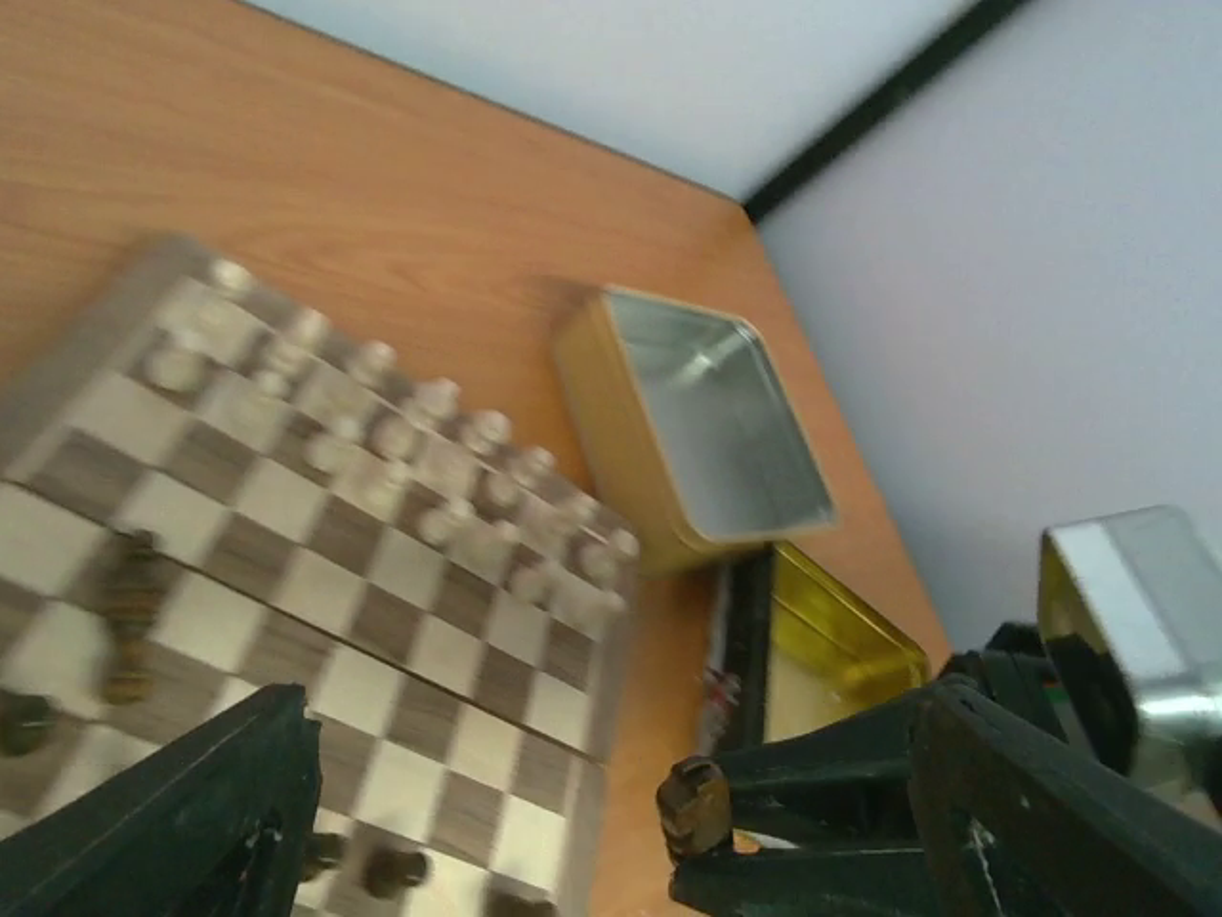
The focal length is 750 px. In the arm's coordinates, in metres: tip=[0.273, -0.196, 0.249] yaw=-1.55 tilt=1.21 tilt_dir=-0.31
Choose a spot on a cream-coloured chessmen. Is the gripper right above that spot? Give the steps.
Cream-coloured chessmen: at (451, 516)
Spot straight below the gripper: (153, 899)
Error right in the image ≈ 0.068 m
Error up in the image ≈ 0.157 m
Image right, in the arm's axes = (cos(yaw), sin(yaw)) = (cos(-1.55), sin(-1.55)) = (0.021, -1.000)
Image up, in the arm's axes = (-sin(yaw), cos(yaw)) = (1.000, 0.021)
Move = error right · image right + error up · image up = 0.068 · (0.021, -1.000) + 0.157 · (1.000, 0.021) = (0.158, -0.065) m
Goal = tip + move = (0.273, -0.196) + (0.158, -0.065) = (0.431, -0.261) m
Distance to move = √(0.158² + (-0.065)²) = 0.171 m
Lined up (within 0.02 m)? 0.171 ≥ 0.02, so no
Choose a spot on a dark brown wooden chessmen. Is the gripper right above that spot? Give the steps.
Dark brown wooden chessmen: at (392, 870)
Spot straight below the gripper: (153, 899)
Error right in the image ≈ 0.069 m
Error up in the image ≈ 0.014 m
Image right, in the arm's axes = (cos(yaw), sin(yaw)) = (cos(-1.55), sin(-1.55)) = (0.021, -1.000)
Image up, in the arm's axes = (-sin(yaw), cos(yaw)) = (1.000, 0.021)
Move = error right · image right + error up · image up = 0.069 · (0.021, -1.000) + 0.014 · (1.000, 0.021) = (0.015, -0.069) m
Goal = tip + move = (0.273, -0.196) + (0.015, -0.069) = (0.288, -0.265) m
Distance to move = √(0.015² + (-0.069)²) = 0.071 m
Lined up (within 0.02 m)? 0.071 ≥ 0.02, so no
